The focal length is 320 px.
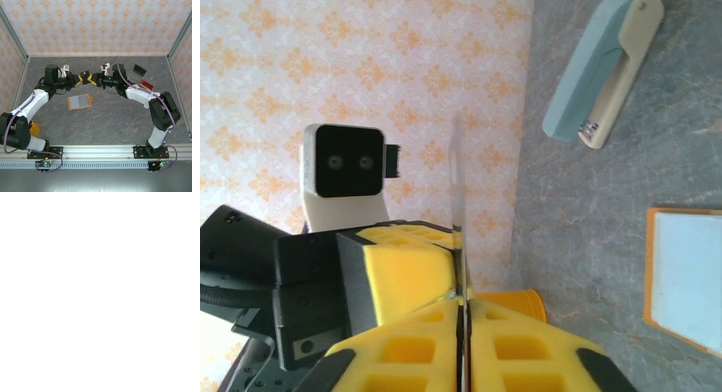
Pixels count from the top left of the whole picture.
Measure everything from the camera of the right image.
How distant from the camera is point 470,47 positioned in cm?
61.6

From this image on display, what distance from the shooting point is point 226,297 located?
0.710ft

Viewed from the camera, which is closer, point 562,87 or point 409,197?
point 562,87

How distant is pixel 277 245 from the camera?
0.518 feet

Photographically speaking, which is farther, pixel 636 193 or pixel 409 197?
pixel 409 197

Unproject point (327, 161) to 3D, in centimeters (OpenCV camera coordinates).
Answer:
(-7.8, -1.8, 18.0)

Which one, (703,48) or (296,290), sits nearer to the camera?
(296,290)

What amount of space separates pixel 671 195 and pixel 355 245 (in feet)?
0.861

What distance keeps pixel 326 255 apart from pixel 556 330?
0.136 m

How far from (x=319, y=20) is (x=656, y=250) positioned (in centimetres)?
61.4

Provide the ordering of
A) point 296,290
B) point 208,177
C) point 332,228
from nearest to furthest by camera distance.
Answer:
point 296,290
point 332,228
point 208,177

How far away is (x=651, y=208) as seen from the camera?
28.4 cm

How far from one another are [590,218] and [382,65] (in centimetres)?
45.4

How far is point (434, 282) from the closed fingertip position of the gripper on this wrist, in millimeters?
31

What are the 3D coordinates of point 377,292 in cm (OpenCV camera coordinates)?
(-3.4, 3.9, 12.6)

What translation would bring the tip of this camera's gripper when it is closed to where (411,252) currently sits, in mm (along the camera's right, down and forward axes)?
(-21, -12, 32)

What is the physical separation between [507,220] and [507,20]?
404mm

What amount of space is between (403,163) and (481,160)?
0.522ft

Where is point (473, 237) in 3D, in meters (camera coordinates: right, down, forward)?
(0.018, 0.096, 0.687)

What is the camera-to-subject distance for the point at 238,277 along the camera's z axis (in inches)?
8.19

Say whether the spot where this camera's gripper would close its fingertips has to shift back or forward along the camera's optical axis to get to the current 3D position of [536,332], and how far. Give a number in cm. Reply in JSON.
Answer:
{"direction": "back", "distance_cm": 2.4}

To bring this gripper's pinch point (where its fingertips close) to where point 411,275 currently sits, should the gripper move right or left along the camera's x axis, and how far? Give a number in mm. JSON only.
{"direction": "left", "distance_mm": 21}

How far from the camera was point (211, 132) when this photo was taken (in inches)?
21.41

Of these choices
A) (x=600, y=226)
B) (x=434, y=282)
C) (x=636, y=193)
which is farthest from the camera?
(x=600, y=226)

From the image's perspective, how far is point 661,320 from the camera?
0.263 meters

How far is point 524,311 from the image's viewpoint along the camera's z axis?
0.483 metres

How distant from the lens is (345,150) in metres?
0.186
